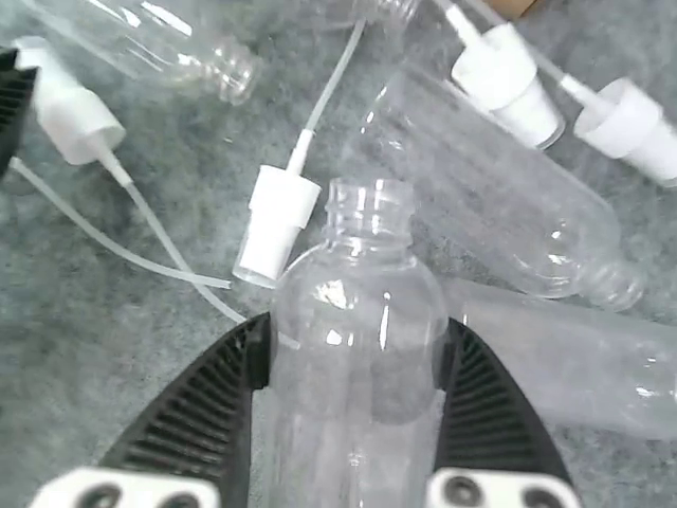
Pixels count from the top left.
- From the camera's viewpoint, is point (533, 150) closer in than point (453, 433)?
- No
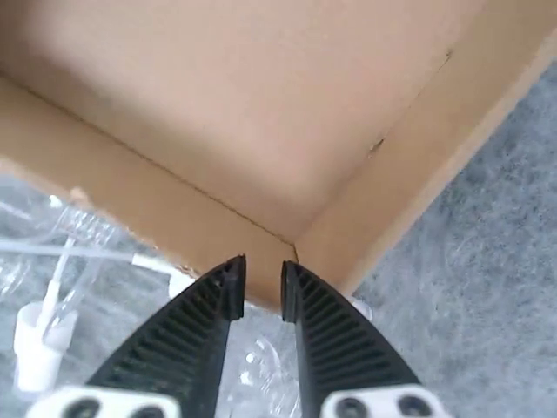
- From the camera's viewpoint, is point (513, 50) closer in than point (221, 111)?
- Yes
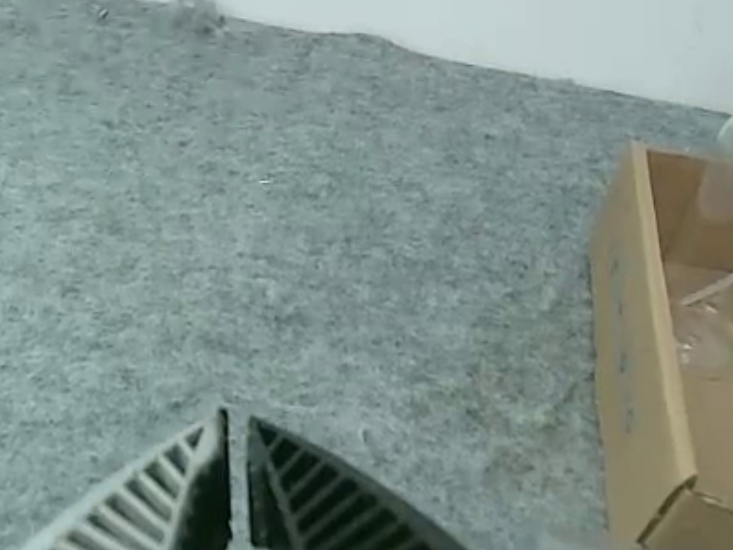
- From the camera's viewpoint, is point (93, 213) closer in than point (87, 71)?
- Yes
